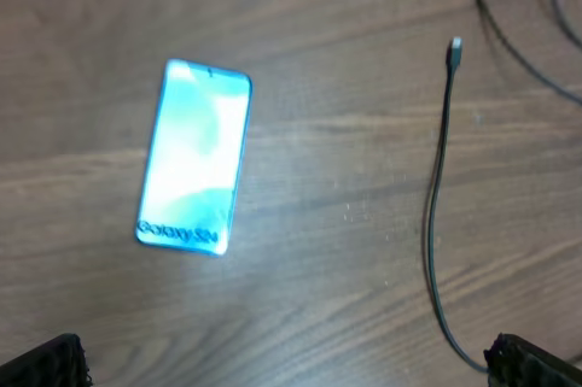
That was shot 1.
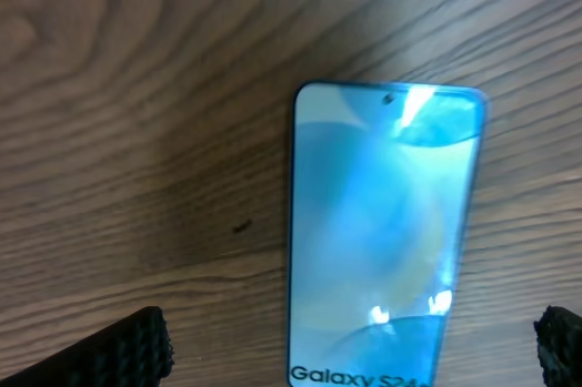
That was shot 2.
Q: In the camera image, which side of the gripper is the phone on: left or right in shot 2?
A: Right
